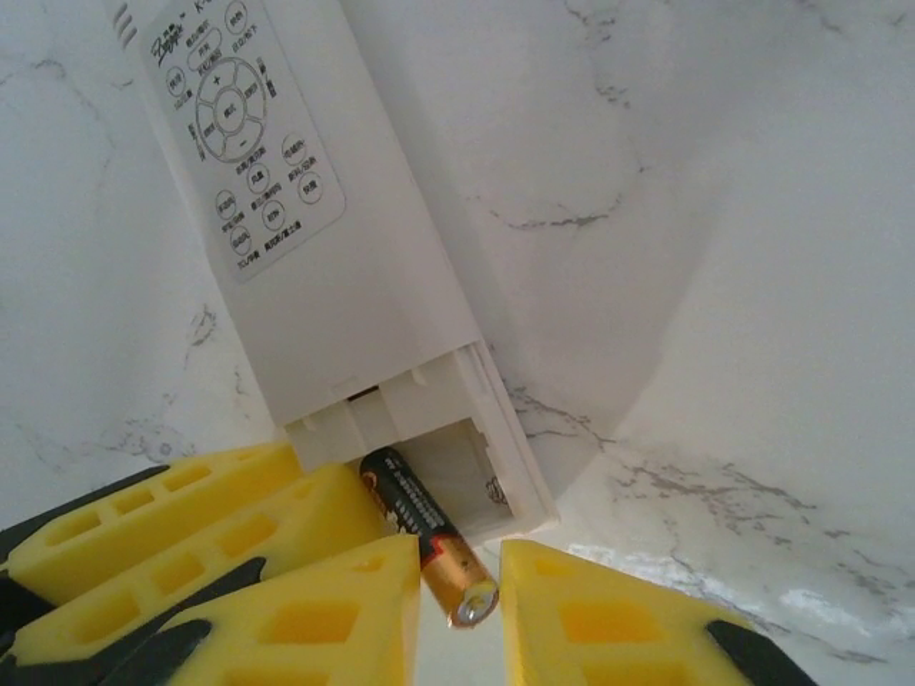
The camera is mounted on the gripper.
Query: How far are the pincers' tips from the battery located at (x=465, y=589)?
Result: approx 0.5 in
